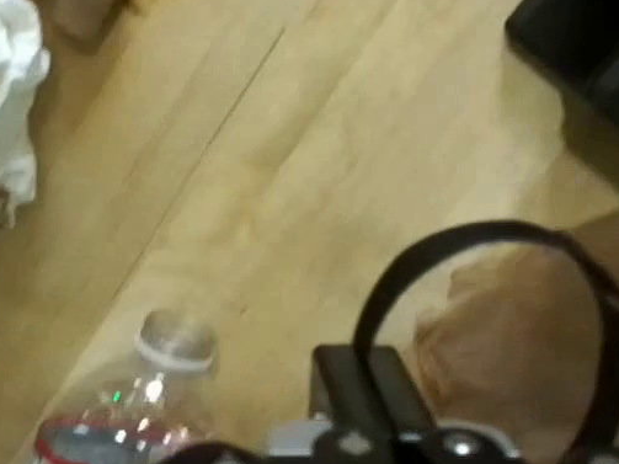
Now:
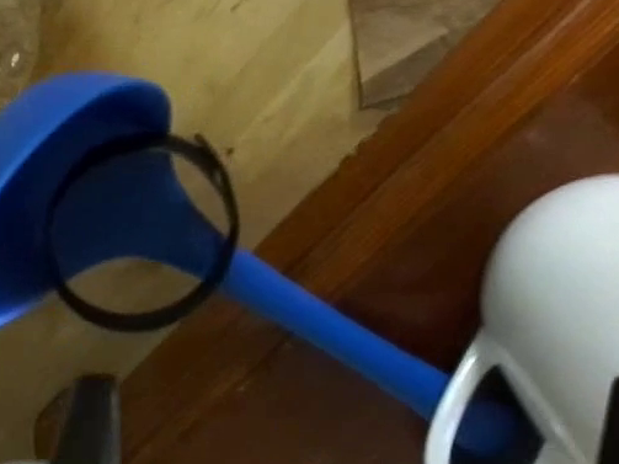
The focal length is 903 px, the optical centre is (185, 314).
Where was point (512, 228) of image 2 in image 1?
out of view
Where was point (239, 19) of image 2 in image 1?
out of view
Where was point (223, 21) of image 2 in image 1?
out of view
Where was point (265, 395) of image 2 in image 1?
out of view
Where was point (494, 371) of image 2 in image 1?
out of view
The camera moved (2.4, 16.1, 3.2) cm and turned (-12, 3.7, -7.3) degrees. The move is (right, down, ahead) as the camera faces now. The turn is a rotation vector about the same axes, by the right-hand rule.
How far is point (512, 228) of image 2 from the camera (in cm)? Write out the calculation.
In image 1: out of view, so can't triangulate
Depth ≈ 29.9 cm
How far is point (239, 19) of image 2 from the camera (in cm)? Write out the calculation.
In image 1: out of view, so can't triangulate
Depth ≈ 40.2 cm
